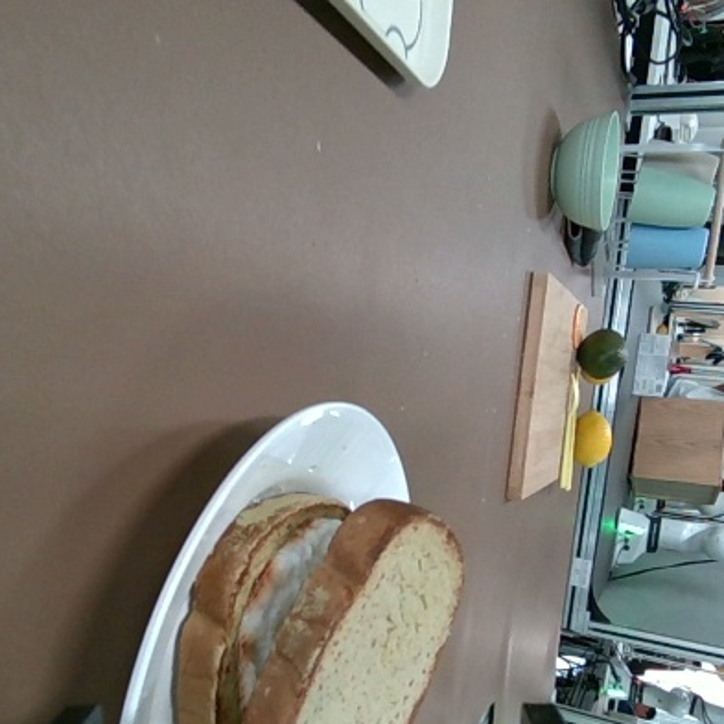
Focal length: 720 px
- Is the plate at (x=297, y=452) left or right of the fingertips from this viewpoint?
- Left
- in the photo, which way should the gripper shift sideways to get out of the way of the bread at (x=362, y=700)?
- Left
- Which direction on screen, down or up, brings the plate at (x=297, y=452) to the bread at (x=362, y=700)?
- Down
